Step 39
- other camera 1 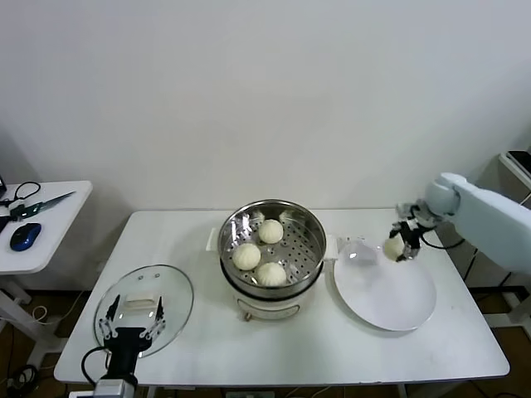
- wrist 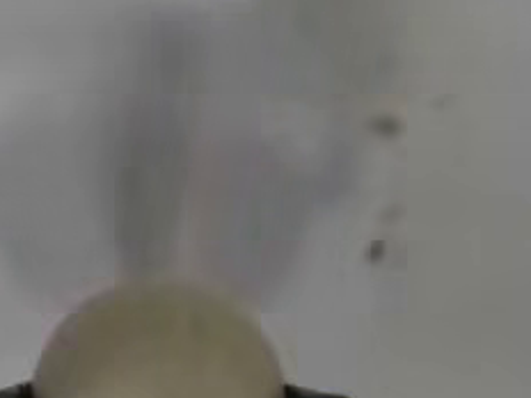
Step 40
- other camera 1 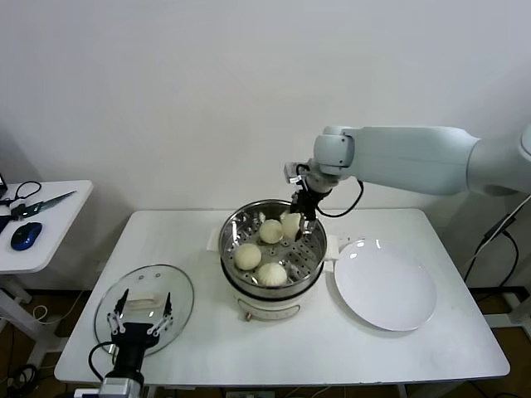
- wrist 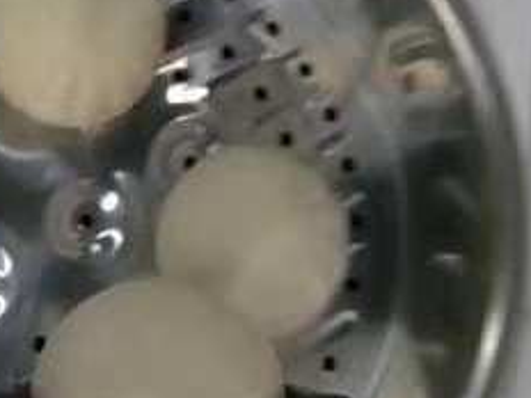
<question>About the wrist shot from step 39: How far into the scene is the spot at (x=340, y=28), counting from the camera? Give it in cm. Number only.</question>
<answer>34.5</answer>
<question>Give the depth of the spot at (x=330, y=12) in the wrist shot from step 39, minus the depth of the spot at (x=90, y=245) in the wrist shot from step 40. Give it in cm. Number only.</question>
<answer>5.1</answer>
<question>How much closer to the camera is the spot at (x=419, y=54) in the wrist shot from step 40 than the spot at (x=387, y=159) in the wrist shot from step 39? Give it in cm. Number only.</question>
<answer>6.0</answer>
